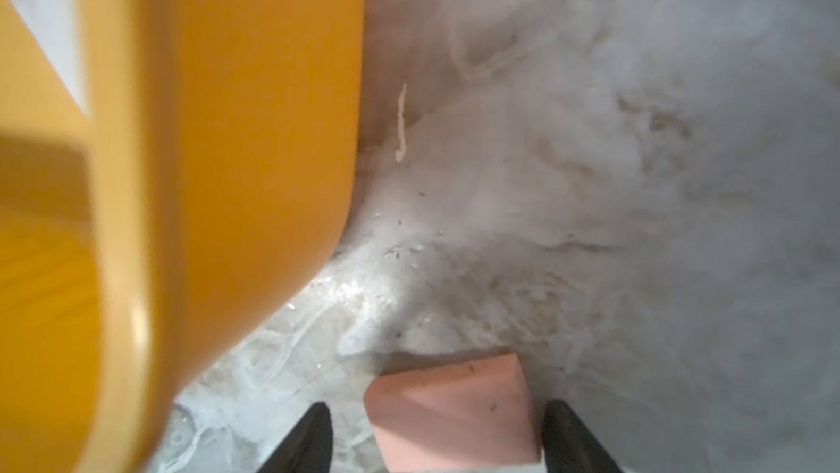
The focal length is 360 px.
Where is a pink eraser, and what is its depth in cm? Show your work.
Pixel: (451, 417)
Opposite edges: (374, 433), (533, 406)
Apparent size = √((533 − 374)² + (433 − 406)²) = 161 px
Real size ≈ 4.5 cm
Distance = focal length × real size ÷ apparent size = 360 × 4.5 ÷ 161 = 10.1 cm
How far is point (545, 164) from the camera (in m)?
0.084
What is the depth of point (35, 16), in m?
0.101
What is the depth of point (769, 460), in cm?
8.4
